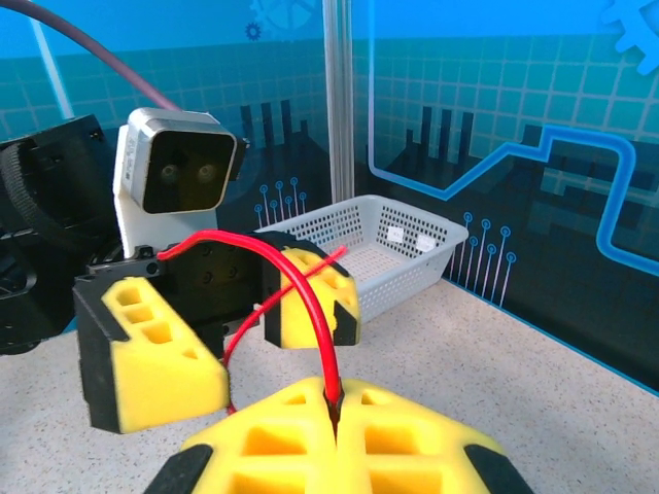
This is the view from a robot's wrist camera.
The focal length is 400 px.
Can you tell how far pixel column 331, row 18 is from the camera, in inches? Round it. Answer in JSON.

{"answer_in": 31}

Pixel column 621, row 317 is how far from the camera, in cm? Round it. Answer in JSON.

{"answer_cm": 53}

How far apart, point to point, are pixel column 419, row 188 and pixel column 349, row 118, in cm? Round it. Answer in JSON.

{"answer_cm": 23}

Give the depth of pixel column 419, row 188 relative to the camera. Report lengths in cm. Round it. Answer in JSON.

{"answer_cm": 77}

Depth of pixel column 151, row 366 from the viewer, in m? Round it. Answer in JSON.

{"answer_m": 0.13}

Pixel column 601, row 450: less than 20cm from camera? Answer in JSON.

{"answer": false}

